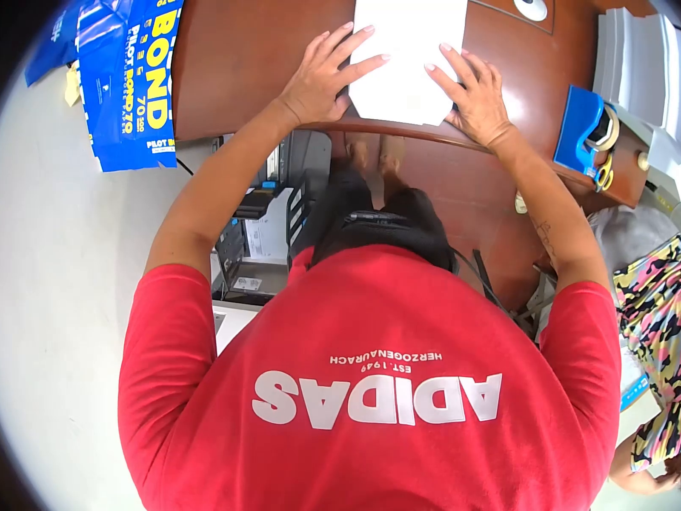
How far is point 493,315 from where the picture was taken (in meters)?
0.204

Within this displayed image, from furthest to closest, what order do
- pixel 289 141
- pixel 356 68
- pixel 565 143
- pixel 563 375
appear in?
pixel 289 141, pixel 565 143, pixel 356 68, pixel 563 375

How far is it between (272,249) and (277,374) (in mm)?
813

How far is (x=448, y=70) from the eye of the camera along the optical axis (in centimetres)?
26.5

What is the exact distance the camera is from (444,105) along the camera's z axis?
0.294 metres

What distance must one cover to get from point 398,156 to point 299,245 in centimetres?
79.2

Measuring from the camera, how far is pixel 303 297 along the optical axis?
0.888 ft

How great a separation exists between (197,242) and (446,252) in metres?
0.341

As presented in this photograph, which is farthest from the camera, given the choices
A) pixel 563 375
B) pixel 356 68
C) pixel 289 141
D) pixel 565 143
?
pixel 289 141

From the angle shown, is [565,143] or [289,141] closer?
[565,143]

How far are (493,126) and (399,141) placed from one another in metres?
0.826

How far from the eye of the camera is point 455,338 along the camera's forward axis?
20.0 cm

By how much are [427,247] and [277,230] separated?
2.182ft

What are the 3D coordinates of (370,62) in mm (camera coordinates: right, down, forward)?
(29, -245, 262)

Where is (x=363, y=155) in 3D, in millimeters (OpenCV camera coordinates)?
(88, -412, 1021)

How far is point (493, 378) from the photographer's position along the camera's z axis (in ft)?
0.533

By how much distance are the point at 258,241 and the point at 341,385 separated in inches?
33.16

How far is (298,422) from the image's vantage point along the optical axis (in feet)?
0.495

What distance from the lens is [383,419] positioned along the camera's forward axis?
0.142 metres

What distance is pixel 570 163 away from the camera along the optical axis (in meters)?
0.293

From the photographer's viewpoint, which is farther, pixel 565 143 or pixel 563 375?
pixel 565 143

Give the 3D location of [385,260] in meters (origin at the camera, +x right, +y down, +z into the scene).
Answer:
(0.053, 0.006, 0.308)
